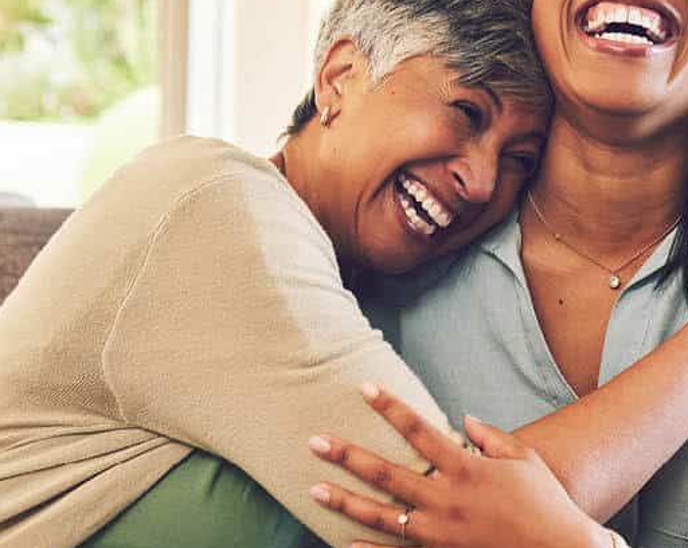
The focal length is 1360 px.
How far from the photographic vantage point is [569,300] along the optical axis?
4.38ft

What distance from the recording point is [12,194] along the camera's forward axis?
2.63 metres

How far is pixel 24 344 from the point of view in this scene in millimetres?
1123

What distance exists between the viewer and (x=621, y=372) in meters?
1.18

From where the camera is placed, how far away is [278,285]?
3.46 ft

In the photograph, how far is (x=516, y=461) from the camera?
1.03m

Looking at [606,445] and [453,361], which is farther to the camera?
[453,361]

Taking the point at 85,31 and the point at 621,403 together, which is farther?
the point at 85,31

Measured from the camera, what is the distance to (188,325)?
3.49 ft

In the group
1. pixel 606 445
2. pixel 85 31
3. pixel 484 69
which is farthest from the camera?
pixel 85 31

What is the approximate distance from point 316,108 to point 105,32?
808 cm

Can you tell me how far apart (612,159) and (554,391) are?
9.2 inches

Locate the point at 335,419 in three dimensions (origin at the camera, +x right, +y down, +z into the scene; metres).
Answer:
(-0.01, 0.11, 1.03)

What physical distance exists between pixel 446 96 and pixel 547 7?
13 centimetres

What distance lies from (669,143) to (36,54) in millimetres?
8224

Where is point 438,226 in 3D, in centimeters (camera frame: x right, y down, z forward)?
(9, -5, 130)

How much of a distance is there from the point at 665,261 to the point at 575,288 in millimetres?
96

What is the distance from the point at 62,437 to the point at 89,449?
27mm

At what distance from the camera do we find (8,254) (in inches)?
76.6

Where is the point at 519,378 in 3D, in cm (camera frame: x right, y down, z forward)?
(17, 10, 130)

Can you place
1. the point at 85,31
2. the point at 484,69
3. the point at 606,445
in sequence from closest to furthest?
the point at 606,445
the point at 484,69
the point at 85,31

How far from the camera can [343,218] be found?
1.31 m
